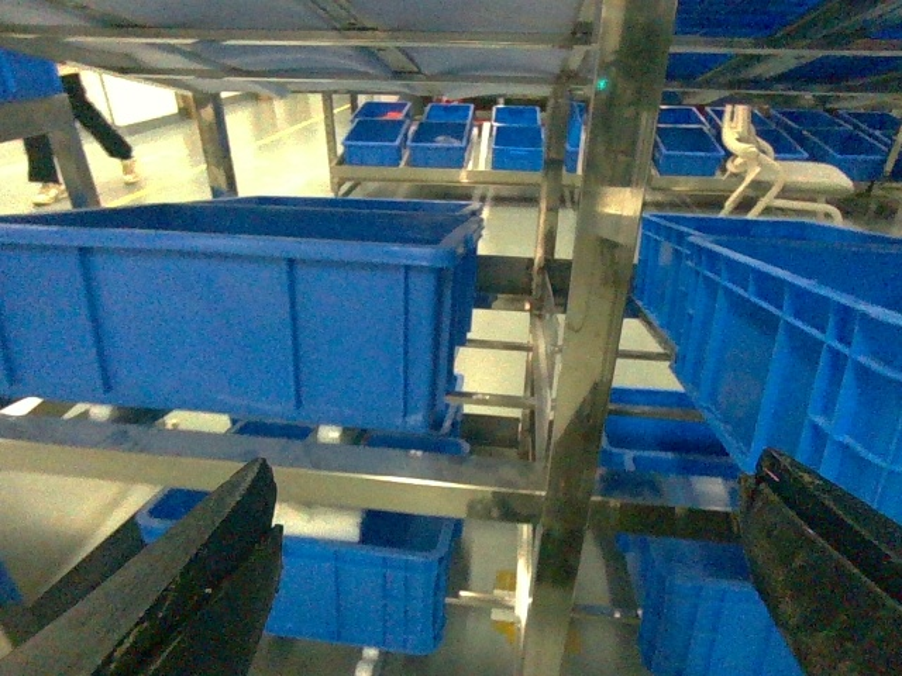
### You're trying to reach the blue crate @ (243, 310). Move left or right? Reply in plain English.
Compared with the jaws, the blue crate @ (243, 310) is off to the left.

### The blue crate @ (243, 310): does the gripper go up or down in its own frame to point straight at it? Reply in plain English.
In the gripper frame, the vertical direction toward the blue crate @ (243, 310) is down.

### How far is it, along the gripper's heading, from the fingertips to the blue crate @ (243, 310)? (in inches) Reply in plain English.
Only counting the approach direction, the blue crate @ (243, 310) is forward of the fingertip plane by 14.5 in.

